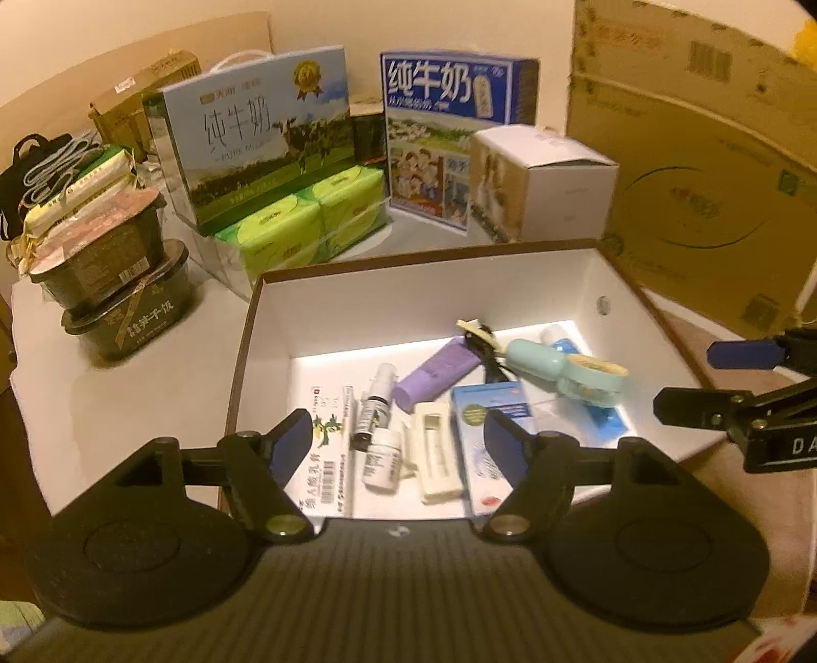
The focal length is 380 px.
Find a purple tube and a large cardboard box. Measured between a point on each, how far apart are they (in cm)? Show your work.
Purple tube: pixel (443, 369), depth ≈ 36.5 cm
Large cardboard box: pixel (668, 68), depth ≈ 28.5 cm
Difference across the image ≈ 44.1 cm
Depth difference = 36.5 - 28.5 = 8.0 cm
Total distance = √(difference across the image² + depth difference²) = √(44.1² + 8.0²) = 44.8 cm
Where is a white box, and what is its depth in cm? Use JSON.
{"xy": [537, 185], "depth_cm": 35.2}
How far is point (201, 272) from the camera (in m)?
0.552
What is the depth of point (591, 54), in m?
0.342
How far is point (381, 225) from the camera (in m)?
0.615
